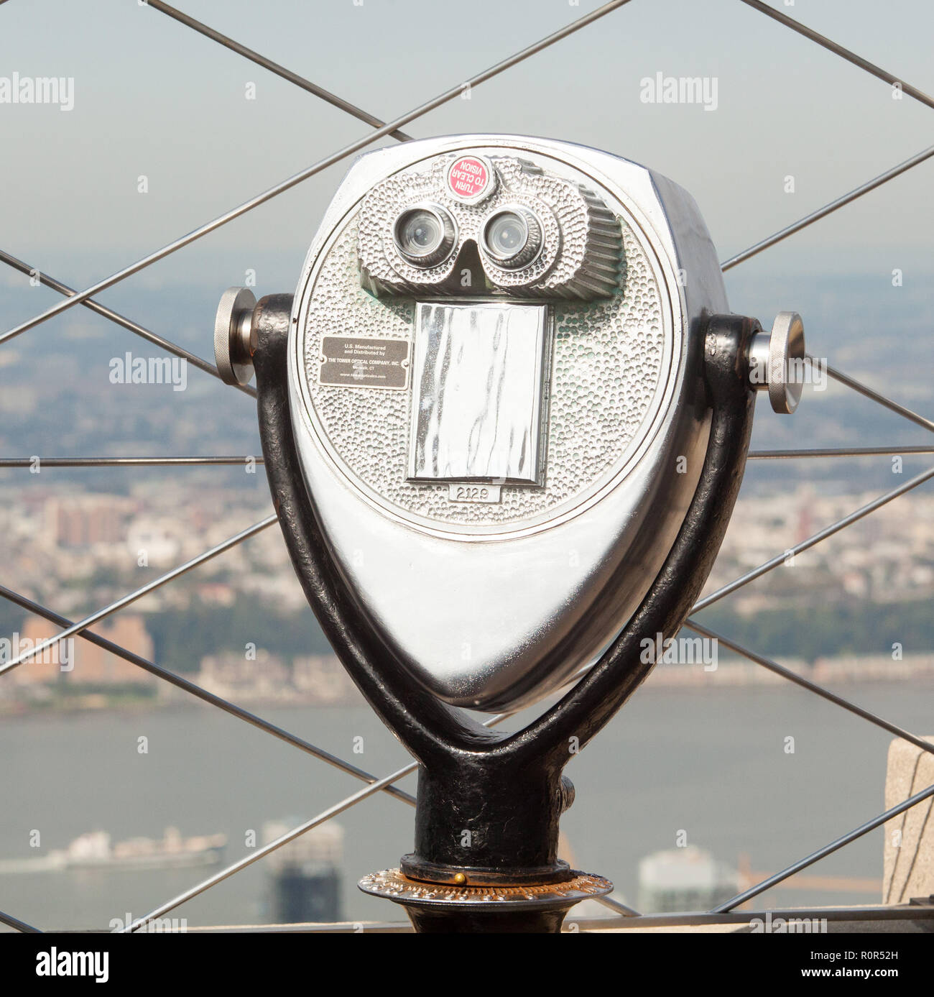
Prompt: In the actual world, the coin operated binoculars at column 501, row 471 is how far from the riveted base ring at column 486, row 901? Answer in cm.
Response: Roughly 31 cm.

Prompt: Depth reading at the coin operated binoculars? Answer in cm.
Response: Roughly 159 cm.

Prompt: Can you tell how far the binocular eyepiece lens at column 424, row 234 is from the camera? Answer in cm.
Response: Roughly 162 cm.

